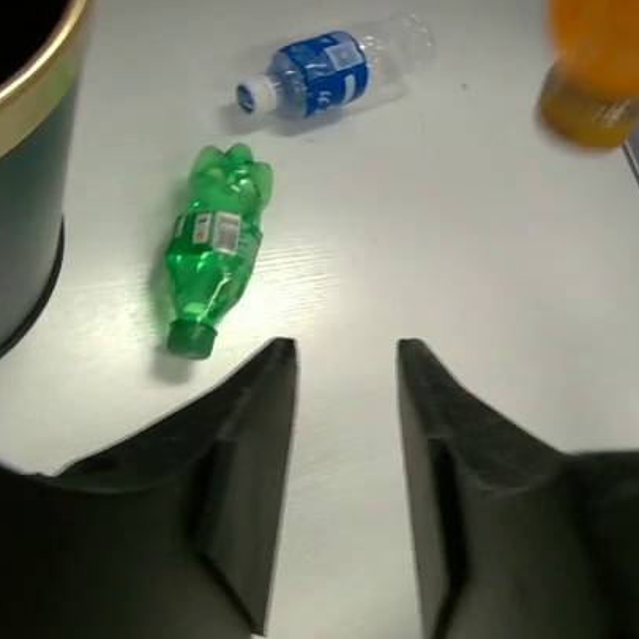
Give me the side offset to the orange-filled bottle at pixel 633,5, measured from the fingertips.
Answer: right by 8.9 centimetres
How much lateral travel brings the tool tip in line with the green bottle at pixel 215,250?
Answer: left by 9.7 centimetres
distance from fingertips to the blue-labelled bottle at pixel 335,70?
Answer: 42.5 centimetres
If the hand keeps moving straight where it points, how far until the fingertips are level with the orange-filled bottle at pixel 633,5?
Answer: 10.7 centimetres
